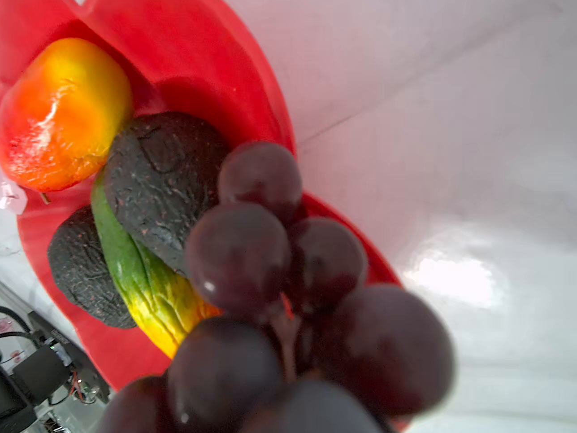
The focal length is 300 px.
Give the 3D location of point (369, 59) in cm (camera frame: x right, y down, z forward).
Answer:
(2.5, -4.9, 10.5)

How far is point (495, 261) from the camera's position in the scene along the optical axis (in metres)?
0.116

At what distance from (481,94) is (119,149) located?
12.8 centimetres

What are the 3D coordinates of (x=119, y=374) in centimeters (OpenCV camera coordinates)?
(-13.1, 11.5, 21.5)

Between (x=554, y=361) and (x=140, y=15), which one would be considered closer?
(x=140, y=15)

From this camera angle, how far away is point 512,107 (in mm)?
97

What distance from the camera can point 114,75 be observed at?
4.55 inches

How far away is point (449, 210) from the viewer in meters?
0.115

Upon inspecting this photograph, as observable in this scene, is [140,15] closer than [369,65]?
Yes

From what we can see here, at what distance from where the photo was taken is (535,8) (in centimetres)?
8.7

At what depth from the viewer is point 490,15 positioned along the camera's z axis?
0.090 meters

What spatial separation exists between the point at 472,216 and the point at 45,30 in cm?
17.7

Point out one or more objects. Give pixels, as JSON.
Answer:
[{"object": "grapes", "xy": [282, 328]}]

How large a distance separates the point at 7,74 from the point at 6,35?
0.019 meters

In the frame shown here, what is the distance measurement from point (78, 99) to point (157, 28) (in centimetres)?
4.7

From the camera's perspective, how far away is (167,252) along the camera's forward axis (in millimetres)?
118

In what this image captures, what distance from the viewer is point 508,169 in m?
0.104

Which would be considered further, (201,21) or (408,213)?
(408,213)
